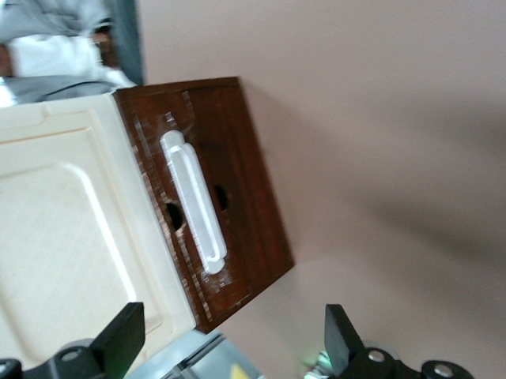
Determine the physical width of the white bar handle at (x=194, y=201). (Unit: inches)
1.6
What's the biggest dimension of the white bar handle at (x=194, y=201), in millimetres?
214
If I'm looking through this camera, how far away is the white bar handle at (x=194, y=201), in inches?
16.9
